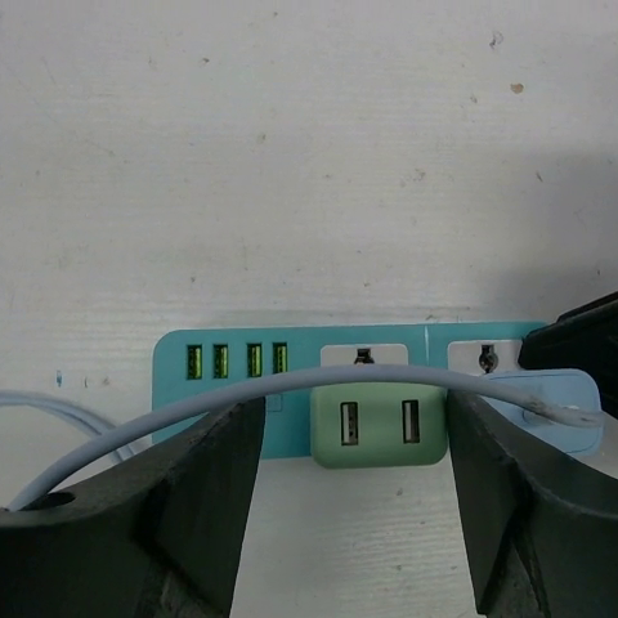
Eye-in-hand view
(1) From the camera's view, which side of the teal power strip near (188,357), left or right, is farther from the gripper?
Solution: left
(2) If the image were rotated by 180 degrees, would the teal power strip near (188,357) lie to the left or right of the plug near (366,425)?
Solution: right
